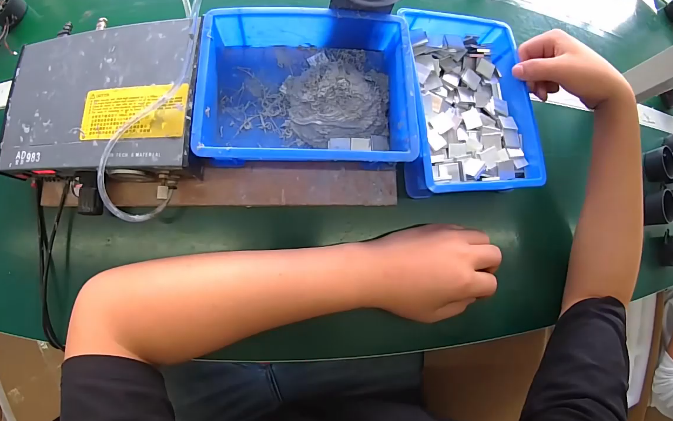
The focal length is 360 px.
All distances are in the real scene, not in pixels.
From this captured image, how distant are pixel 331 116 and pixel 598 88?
286mm

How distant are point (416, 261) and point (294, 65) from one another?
0.754 ft

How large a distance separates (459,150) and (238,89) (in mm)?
238

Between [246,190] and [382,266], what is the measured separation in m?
0.15

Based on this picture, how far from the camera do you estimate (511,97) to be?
0.36 m

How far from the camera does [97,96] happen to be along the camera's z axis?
10.51 inches

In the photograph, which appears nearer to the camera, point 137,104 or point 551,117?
point 137,104

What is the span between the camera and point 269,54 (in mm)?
352

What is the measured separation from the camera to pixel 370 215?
369mm

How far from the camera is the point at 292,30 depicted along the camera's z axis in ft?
1.07

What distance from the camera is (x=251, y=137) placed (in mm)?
344

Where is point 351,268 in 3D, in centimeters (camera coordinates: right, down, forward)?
(1.3, 4.9, 30.6)

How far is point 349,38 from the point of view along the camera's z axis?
13.45 inches

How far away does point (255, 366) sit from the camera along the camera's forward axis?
518mm

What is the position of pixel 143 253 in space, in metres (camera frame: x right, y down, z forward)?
(-0.192, 0.044, 0.324)

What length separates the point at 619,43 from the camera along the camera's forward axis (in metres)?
0.47

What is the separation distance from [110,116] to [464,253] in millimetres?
349

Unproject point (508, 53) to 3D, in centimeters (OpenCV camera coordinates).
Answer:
(20.5, -18.1, 36.1)

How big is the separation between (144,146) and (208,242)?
117mm
